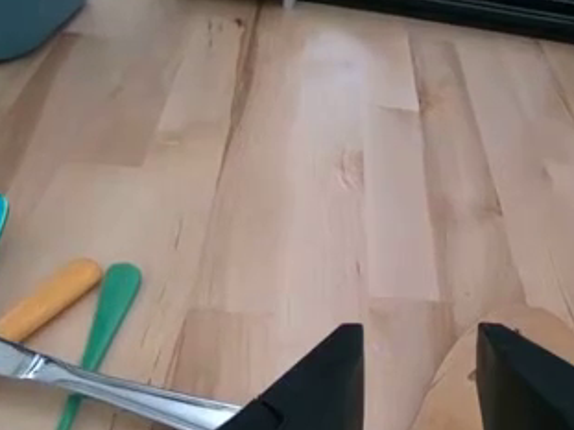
<question>Please report the distance between the lens and point 250,93. I need it in centimeters. Leave out the unit.</question>
<answer>45.6</answer>
<question>Please report the distance between the lens and point 235,165. I need it in centimeters. Leave out the unit.</question>
<answer>39.4</answer>
<question>Please report the distance between the lens and point 240,23. I need it in centimeters. Leave out the unit.</question>
<answer>53.5</answer>
<question>Please report the distance between the lens and point 445,120. I need it in centimeters. Leave out the unit.</question>
<answer>45.6</answer>
<question>Please report the distance between the lens and point 408,76. I need it in centimeters. Leave out the unit.</question>
<answer>50.1</answer>
<question>Please report the distance between the lens and point 224,71. I need it in centimeters. Leave out the unit.</question>
<answer>47.6</answer>
<question>How far into the scene is point 386,0, counting from the camera? I need it in centimeters. Leave out the unit.</question>
<answer>58.0</answer>
<question>need distance point 224,71 to point 445,120
I need it in centimeters. Leave out the unit.</question>
<answer>17.5</answer>
